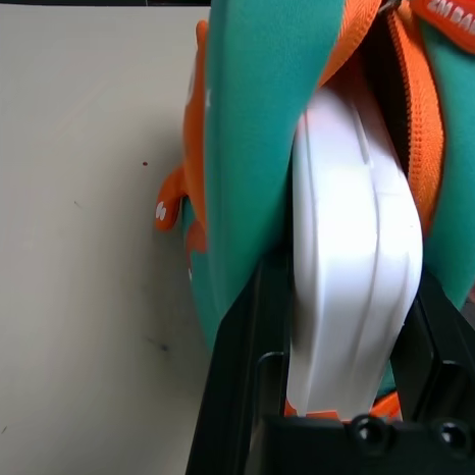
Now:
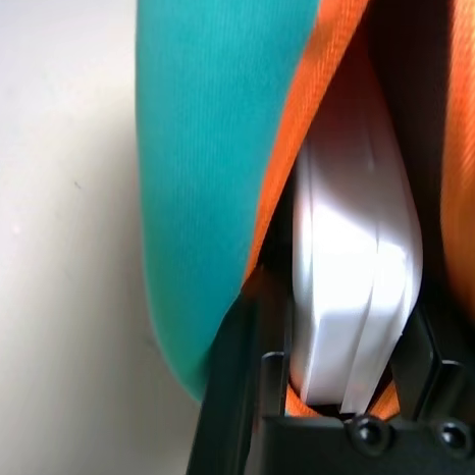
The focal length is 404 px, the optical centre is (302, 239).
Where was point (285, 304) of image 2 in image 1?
on the gripper
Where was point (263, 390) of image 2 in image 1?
on the gripper
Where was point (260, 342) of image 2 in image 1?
on the gripper
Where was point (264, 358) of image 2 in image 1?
on the gripper
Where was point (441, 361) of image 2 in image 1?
on the gripper
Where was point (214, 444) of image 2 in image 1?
on the gripper
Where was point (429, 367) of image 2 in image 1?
on the gripper
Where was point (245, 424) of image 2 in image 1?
on the gripper
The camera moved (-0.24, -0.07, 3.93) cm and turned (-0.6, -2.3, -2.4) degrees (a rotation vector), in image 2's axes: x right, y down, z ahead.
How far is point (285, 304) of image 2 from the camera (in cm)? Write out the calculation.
In image 1: it moves with the camera, so can't triangulate
Estimated depth ~ 9.2 cm
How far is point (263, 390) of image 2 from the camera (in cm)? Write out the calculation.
In image 1: it moves with the camera, so can't triangulate
Estimated depth ~ 7.8 cm
